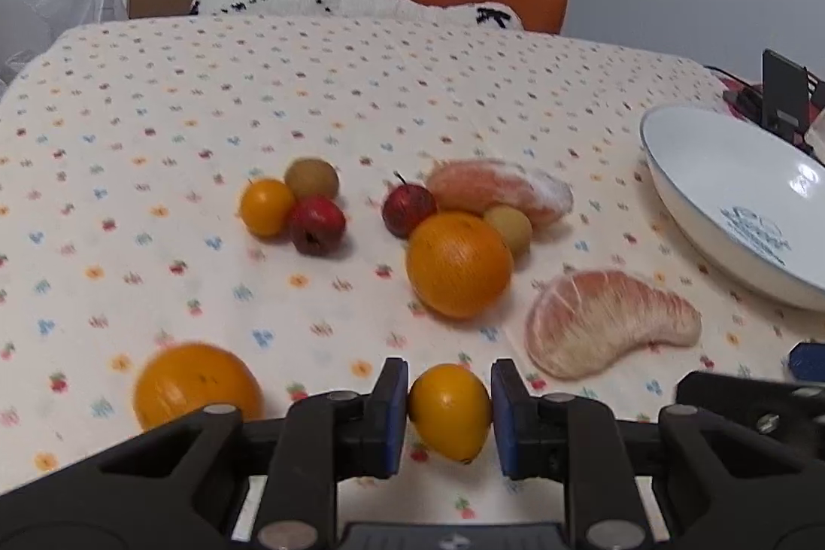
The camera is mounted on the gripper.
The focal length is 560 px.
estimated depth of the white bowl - 0.359 metres.
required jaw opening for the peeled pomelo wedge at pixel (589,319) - 0.038 metres.
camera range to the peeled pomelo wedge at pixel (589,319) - 0.219 metres.
